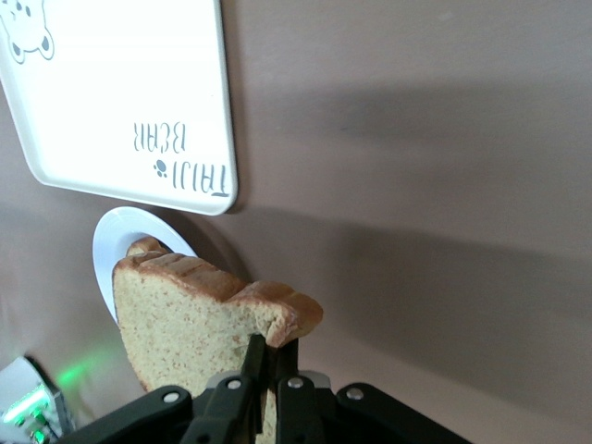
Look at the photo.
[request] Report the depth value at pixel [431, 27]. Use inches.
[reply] 8.3 inches
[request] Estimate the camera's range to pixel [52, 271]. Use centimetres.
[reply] 60.8 centimetres
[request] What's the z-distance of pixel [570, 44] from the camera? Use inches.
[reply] 7.1 inches
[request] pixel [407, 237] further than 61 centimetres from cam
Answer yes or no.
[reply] No
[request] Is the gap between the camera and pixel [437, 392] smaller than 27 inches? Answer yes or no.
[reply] Yes
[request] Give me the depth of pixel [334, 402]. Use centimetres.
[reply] 11.3 centimetres
